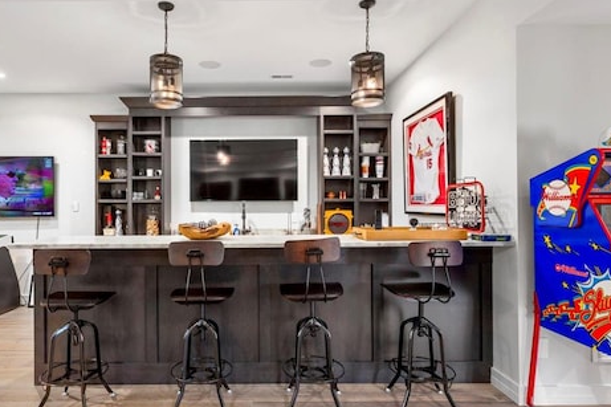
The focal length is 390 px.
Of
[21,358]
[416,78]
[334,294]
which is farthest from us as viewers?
[416,78]

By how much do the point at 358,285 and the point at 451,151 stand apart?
54.3 inches

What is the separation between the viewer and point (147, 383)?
264cm

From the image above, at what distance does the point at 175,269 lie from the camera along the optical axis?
2672mm

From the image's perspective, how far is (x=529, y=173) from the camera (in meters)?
2.67

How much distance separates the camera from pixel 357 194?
15.7 ft

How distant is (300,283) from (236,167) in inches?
96.0

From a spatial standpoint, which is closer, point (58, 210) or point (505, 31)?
point (505, 31)

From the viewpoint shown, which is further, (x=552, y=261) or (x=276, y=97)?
(x=276, y=97)

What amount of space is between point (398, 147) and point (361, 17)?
186 cm

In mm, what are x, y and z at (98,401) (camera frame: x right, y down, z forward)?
(-1359, 1297, 2396)

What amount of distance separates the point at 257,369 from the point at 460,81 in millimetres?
2705

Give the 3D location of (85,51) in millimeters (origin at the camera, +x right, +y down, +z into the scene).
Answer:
(-2102, -1454, 3485)

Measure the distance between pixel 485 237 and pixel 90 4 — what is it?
10.5 feet

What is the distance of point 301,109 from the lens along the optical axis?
4.72m

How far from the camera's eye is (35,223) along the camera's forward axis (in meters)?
4.76

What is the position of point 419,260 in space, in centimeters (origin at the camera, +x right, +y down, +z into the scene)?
(68, 35, 246)

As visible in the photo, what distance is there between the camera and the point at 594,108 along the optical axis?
9.02 feet

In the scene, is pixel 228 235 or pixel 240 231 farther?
pixel 240 231

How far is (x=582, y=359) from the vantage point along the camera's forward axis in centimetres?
270

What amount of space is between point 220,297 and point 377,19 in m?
2.44

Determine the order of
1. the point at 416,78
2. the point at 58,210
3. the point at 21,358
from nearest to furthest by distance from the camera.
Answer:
1. the point at 21,358
2. the point at 416,78
3. the point at 58,210

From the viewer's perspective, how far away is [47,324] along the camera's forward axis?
2.54 meters
